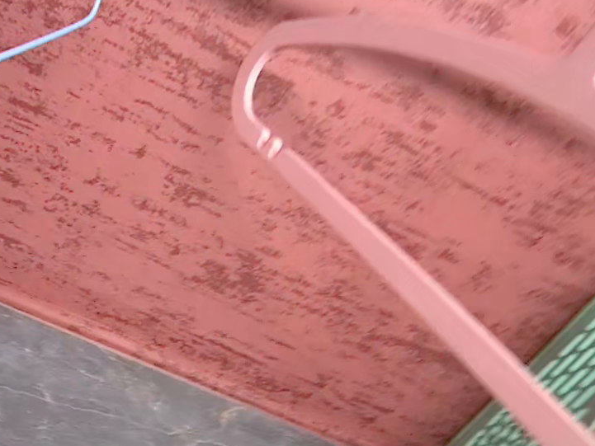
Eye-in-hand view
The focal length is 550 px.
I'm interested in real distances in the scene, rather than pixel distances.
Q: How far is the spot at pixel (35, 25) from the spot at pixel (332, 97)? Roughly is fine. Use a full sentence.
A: The segment joining the spot at pixel (35, 25) and the spot at pixel (332, 97) has a length of 250 mm.
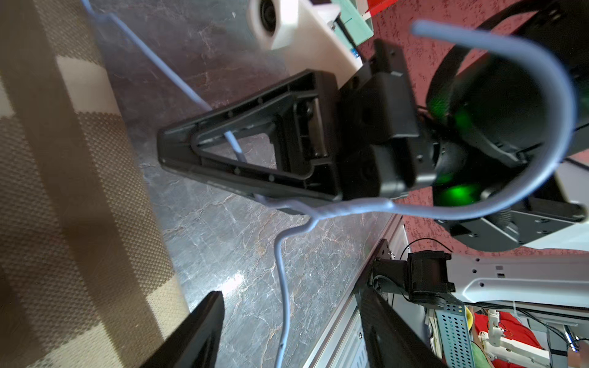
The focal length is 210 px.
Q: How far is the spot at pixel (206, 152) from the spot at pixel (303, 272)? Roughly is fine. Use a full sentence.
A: The segment joining the spot at pixel (206, 152) and the spot at pixel (303, 272) has a length of 248 mm.
